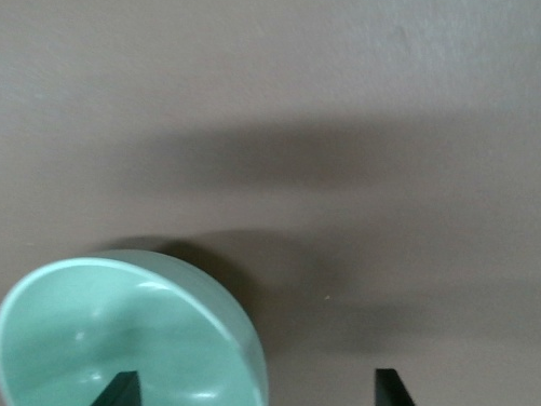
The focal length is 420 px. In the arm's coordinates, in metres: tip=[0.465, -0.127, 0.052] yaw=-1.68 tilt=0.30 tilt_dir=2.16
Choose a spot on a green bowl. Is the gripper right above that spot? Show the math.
Green bowl: pixel (84, 320)
Spot straight below the gripper: (287, 312)
Offset right in the picture ≈ -0.113 m
Offset up in the picture ≈ -0.012 m
Picture right, in the arm's axes = (cos(yaw), sin(yaw)) = (cos(-1.68), sin(-1.68)) = (-0.109, -0.994)
Picture up, in the arm's axes = (-sin(yaw), cos(yaw)) = (0.994, -0.109)
Move = offset right * picture right + offset up * picture up = -0.113 * (-0.109, -0.994) + (-0.012) * (0.994, -0.109) = (0.000, 0.114) m
Goal = tip + move = (0.465, -0.127) + (0.000, 0.114) = (0.465, -0.013) m
Length of the move = sqrt(0.000^2 + 0.114^2) = 0.114 m
Lined up (within 0.02 m)? 0.114 >= 0.02, so no
